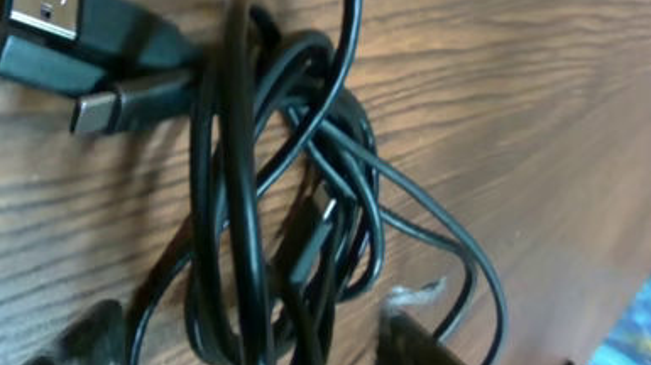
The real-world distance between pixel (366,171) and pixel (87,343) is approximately one hundred twenty-two millimetres.
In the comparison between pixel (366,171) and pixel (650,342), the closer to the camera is pixel (366,171).
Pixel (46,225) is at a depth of one hundred seventeen millimetres.
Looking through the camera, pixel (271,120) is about one hundred sixty-two millimetres away.
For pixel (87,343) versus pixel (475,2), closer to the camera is pixel (87,343).
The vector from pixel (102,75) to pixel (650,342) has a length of one thousand eighty-five millimetres.
